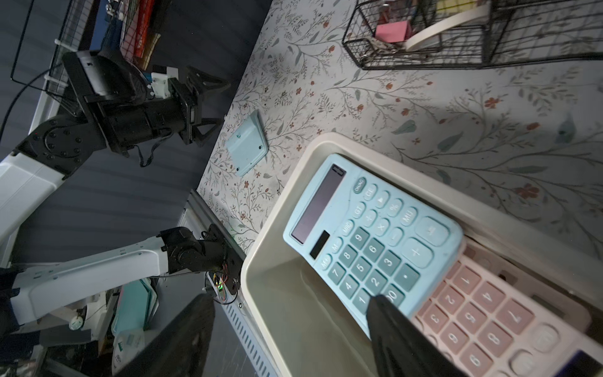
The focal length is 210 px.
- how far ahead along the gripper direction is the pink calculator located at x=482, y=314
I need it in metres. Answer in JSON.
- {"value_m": 0.046}
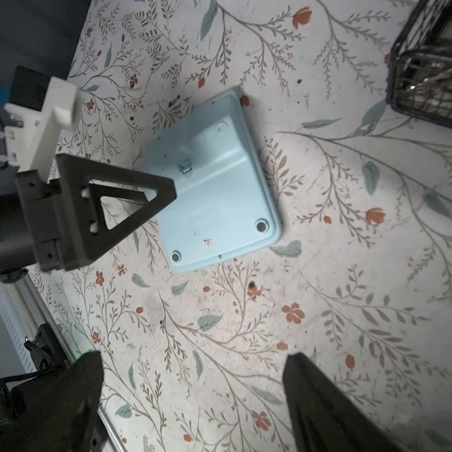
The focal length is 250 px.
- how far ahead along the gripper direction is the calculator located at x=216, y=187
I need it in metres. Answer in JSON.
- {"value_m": 0.158}
